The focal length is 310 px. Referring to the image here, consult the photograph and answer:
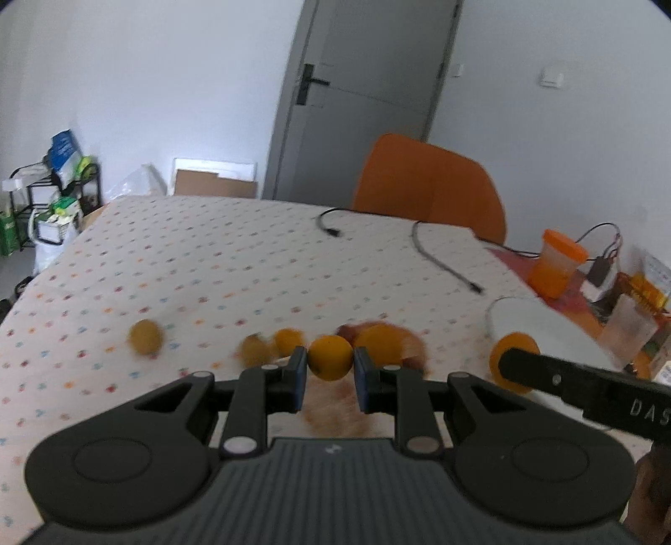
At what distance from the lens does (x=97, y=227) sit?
0.34 meters

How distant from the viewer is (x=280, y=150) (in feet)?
5.26

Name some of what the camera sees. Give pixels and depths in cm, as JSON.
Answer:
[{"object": "yellowish fruit", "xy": [145, 336], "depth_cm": 20.1}, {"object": "orange chair", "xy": [428, 189], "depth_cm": 81.9}, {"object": "brownish fruit", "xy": [253, 349], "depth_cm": 22.0}, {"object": "white plate", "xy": [545, 323], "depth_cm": 34.2}, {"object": "dotted tablecloth", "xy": [210, 268], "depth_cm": 32.3}, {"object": "orange cup", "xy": [558, 262], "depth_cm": 46.7}]

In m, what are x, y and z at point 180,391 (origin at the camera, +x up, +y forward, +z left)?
(-0.034, 0.083, 0.047)

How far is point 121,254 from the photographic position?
305mm

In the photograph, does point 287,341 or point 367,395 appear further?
point 287,341

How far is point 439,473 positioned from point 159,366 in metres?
0.22

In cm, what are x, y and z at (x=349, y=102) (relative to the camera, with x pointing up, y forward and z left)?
(98.4, 153.1, -8.5)

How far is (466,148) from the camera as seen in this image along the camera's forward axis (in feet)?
4.57

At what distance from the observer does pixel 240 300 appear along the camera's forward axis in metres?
0.29

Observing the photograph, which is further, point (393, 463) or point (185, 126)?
point (185, 126)

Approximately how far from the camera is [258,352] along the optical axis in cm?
22.1

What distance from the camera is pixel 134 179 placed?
1291 millimetres

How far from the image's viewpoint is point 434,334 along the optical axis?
313 millimetres

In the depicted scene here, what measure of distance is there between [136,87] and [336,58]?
110.3 cm

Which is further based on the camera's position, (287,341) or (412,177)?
(412,177)

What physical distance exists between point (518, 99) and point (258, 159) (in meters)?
1.37

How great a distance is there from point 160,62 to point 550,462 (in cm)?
188.9
